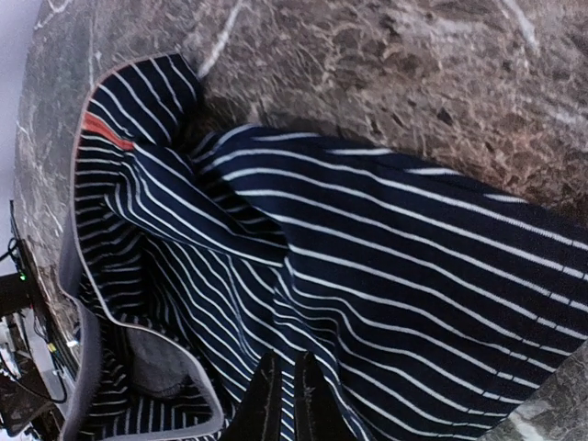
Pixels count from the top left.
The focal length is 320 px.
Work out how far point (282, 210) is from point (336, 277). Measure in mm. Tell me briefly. Approximately 26 mm.
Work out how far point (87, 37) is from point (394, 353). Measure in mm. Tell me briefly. Approximately 287 mm.
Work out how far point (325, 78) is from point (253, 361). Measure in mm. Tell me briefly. Approximately 107 mm.
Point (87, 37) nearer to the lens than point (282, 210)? no
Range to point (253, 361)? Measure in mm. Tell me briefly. 117 mm or so.
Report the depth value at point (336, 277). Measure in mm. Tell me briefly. 90 mm.
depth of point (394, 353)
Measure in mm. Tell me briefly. I'd estimate 82 mm.
